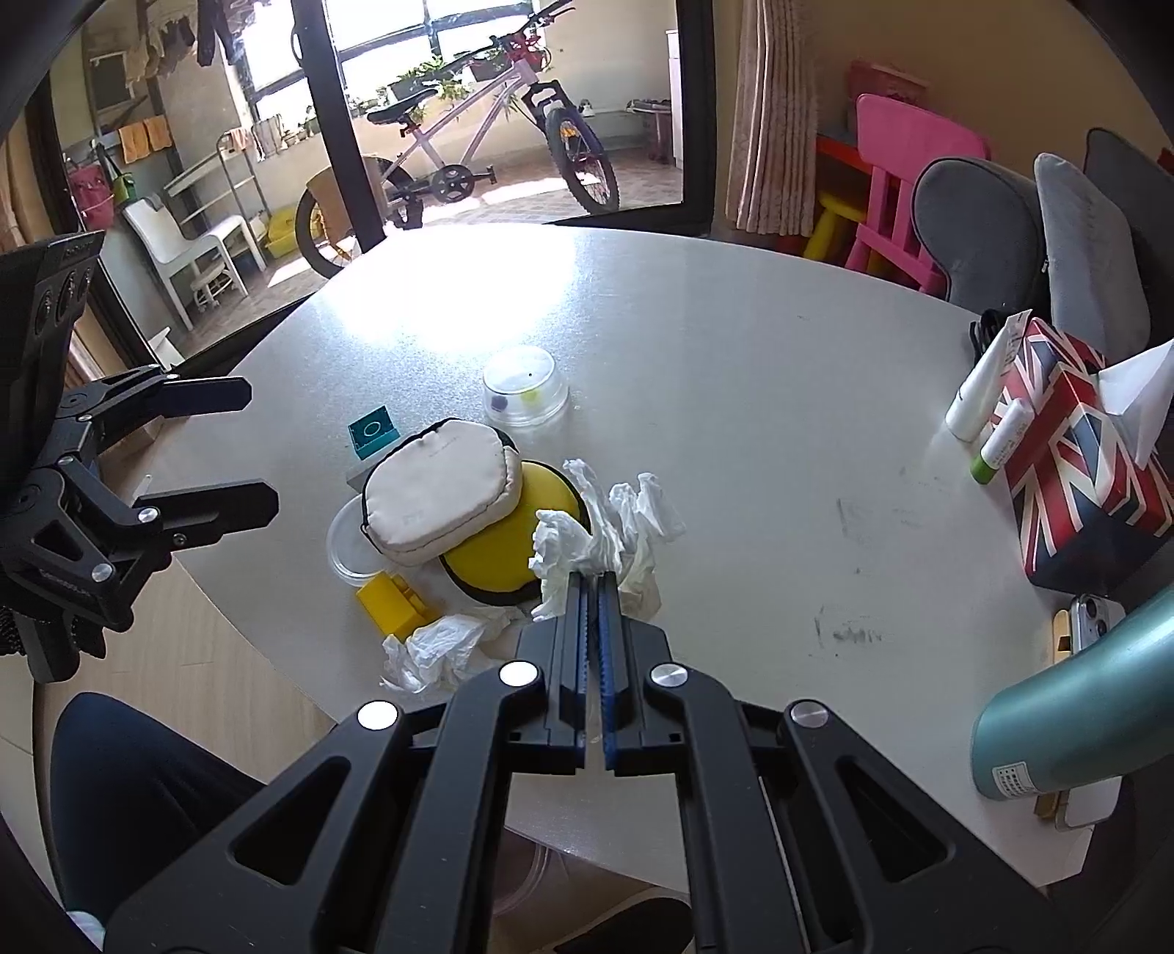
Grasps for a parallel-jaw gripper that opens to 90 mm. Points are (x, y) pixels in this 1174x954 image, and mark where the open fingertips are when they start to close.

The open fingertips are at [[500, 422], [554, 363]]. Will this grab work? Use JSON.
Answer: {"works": true}

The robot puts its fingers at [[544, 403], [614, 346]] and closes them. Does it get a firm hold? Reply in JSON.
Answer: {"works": false, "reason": "finger_hits_object"}

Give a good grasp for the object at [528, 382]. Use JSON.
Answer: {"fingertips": [[470, 407], [577, 377]]}

